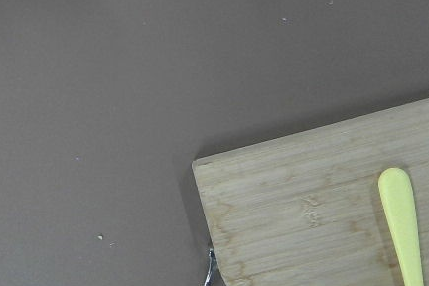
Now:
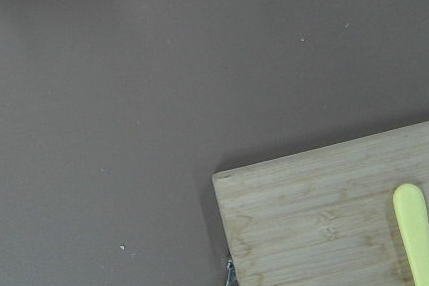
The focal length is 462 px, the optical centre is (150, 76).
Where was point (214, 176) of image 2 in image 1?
[193, 163]
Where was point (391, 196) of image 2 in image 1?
[377, 180]
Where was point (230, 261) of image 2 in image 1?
[211, 250]
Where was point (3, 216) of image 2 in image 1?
out of view
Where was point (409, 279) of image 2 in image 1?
[395, 265]
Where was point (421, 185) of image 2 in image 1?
[407, 168]
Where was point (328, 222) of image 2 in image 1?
[311, 209]
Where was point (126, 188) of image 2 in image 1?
[103, 176]
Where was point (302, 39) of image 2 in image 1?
[285, 18]
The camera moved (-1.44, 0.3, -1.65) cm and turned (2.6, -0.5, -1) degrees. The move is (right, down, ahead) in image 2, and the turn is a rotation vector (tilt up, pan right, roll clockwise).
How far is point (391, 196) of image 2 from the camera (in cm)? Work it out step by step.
In image 1: (377, 180)
Lens distortion: small
Without the rotation = (377, 180) rotated by (-2.6, 0.5, 1) degrees = (383, 207)
Parallax in y = 207 - 196 = 11 px
Pixels from centre = 207 - 76 = 131 px
Depth = (focal length * move down - pixels from centre * move ahead) / parallax = (462 * 0.3 - 131 * (-1.65)) / 11 = (138.6 - (-216.15)) / 11 = 354.75 / 11 = 32.2 cm
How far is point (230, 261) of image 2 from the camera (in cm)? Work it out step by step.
In image 1: (211, 250)
Lens distortion: small
Without the rotation = (211, 250) rotated by (-2.6, 0.5, 1) degrees = (213, 276)
Parallax in x = 213 - 230 = -17 px
Pixels from centre = 213 - 150 = 63 px
Depth = (focal length * move right - pixels from centre * move ahead) / parallax = (462 * (-1.44) - 63 * (-1.65)) / (-17) = (-665.28 - (-103.95)) / (-17) = -561.33 / (-17) = 33.0 cm
